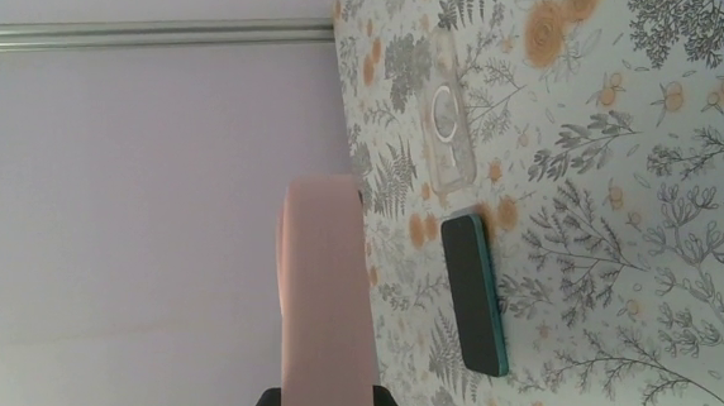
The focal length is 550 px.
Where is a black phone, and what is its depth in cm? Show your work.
Position in the image: (479, 321)
Opposite edges: (460, 216), (488, 374)
Size in pixels = √((488 − 460)² + (374 − 216)²) = 160 px
Real size ≈ 14.6 cm
Depth = focal length × real size ÷ size in pixels = 550 × 14.6 ÷ 160 = 50.2 cm
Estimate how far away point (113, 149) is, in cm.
81.2
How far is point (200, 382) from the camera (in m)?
0.806
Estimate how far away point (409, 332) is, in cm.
68.4
